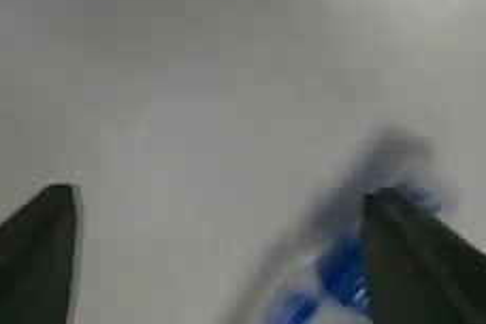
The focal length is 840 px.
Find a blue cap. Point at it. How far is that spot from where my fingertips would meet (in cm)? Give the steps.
Where the fingertips would meet: pixel (219, 200), depth ≈ 14.9 cm
Blue cap: pixel (339, 265), depth ≈ 22.4 cm
Ahead = object depth − fingertip depth = 22.4 − 14.9 = 7.5 cm
Right of the fingertips ≈ 3.1 cm
Down from the fingertips ≈ 2.8 cm
Straight-line distance = √(ahead² + right² + down²) = √(7.5² + 3.1² + 2.8²) = 8.6 cm
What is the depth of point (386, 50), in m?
0.215
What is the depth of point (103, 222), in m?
0.239
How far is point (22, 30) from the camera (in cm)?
21.0
